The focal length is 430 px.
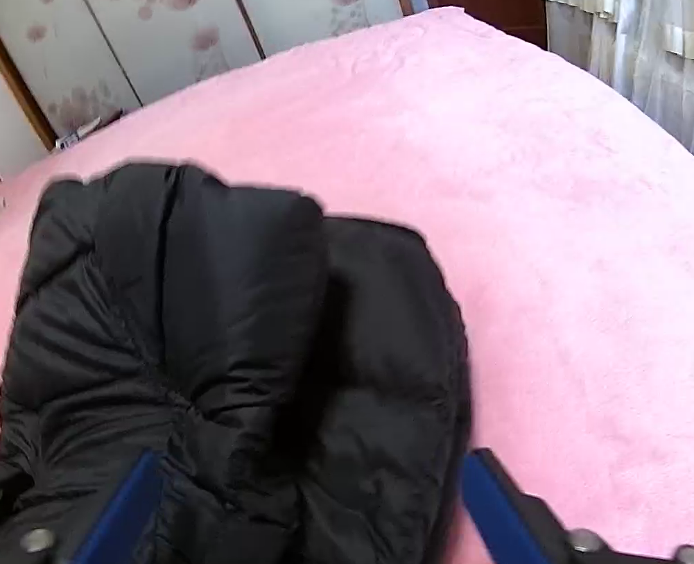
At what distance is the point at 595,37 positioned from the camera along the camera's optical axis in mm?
944

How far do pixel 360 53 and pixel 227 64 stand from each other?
1.197 metres

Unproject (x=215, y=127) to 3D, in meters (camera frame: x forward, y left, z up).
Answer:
(0.772, 0.251, 0.312)

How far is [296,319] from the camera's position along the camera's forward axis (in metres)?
0.188

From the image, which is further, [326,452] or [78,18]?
[78,18]

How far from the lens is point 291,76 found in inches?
35.18

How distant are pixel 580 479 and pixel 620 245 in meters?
0.184

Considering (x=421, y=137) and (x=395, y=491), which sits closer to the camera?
(x=395, y=491)

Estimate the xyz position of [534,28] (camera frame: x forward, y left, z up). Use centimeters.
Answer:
(210.0, -118.3, 159.6)

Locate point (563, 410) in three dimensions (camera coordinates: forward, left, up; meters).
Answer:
(0.205, -0.121, -0.067)

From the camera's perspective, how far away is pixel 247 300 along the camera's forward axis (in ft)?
0.602

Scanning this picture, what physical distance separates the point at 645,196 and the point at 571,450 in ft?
0.814

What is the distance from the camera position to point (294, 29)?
5.515 ft

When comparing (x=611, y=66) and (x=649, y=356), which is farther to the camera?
(x=611, y=66)

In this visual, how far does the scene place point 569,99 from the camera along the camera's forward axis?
0.459 m

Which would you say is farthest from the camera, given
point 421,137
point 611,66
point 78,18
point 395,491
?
point 78,18

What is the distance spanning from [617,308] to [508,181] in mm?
169

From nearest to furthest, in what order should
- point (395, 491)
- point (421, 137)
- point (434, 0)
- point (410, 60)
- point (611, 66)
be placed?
point (395, 491)
point (421, 137)
point (410, 60)
point (611, 66)
point (434, 0)

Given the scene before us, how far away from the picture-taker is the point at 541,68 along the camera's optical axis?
1.837ft

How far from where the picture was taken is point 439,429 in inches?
7.05

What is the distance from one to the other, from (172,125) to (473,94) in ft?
2.384

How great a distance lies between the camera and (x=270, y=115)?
710 millimetres

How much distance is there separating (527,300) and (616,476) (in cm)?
12.9
